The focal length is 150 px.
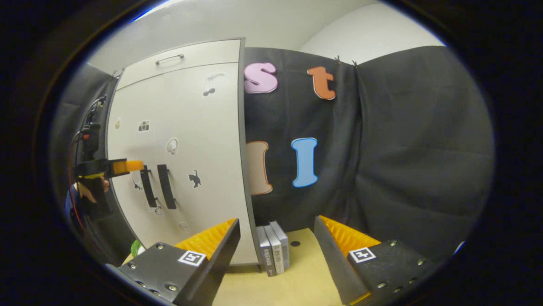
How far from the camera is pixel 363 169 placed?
2.672ft

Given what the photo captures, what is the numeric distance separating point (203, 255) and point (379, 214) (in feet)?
3.276

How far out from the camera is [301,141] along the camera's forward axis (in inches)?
31.27

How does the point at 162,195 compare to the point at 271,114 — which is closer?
the point at 162,195

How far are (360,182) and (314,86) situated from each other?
0.746 m

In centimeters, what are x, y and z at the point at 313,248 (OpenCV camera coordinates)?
(25.0, 65.7, 69.7)

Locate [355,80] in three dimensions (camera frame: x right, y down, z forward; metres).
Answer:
(0.578, -0.586, 0.801)

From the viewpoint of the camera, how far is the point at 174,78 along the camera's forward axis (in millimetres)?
353

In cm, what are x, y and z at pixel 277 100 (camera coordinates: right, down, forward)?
(3.2, -32.6, 76.5)

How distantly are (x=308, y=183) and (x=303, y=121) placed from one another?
40.9cm

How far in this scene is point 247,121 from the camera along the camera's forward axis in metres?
0.738

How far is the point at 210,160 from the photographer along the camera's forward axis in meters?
0.395

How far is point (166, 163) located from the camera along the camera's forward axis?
36.6 centimetres

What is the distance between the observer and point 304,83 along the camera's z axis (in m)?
0.776

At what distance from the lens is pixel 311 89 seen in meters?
0.783

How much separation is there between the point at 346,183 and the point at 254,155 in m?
0.637

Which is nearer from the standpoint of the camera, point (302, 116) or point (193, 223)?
point (193, 223)

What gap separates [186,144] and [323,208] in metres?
0.904

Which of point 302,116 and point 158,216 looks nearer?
point 158,216

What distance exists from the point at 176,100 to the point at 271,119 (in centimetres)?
49.6

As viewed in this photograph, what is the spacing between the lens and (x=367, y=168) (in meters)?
0.783
